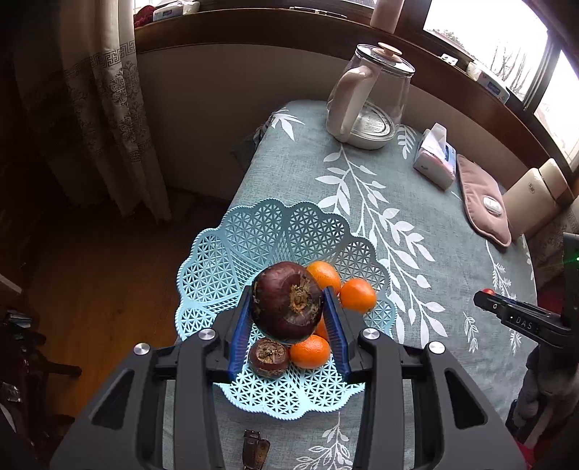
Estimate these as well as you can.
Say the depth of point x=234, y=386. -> That's 154 mm.
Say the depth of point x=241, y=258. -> That's 237 mm.
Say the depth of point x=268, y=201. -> That's 229 mm.
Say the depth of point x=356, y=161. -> That's 368 mm.
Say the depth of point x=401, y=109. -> That's 325 mm.
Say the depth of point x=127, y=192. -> That's 890 mm.
